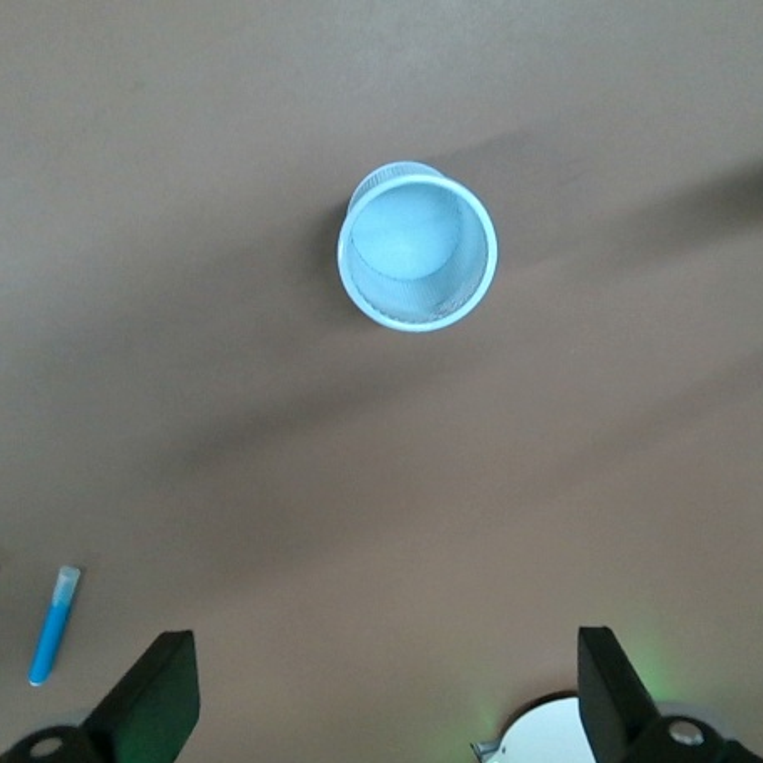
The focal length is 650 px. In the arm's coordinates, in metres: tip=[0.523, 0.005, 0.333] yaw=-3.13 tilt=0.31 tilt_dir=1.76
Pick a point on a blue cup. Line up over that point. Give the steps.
Blue cup: pixel (419, 243)
Where the gripper would land: (383, 296)
Offset right in the picture ≈ 0.025 m
Offset up in the picture ≈ 0.039 m
Picture right, in the arm's axes = (cos(yaw), sin(yaw)) = (cos(-3.13), sin(-3.13)) = (-1.000, -0.012)
Picture up, in the arm's axes = (-sin(yaw), cos(yaw)) = (0.012, -1.000)
Move = offset right · picture right + offset up · picture up = 0.025 · (-1.000, -0.012) + 0.039 · (0.012, -1.000) = (-0.025, -0.039) m
New position = tip + move = (0.523, 0.005) + (-0.025, -0.039) = (0.498, -0.034) m
Length of the move = √((-0.025)² + (-0.039)²) = 0.046 m
Lined up to begin with (within 0.02 m)? 0.046 ≥ 0.02, so no
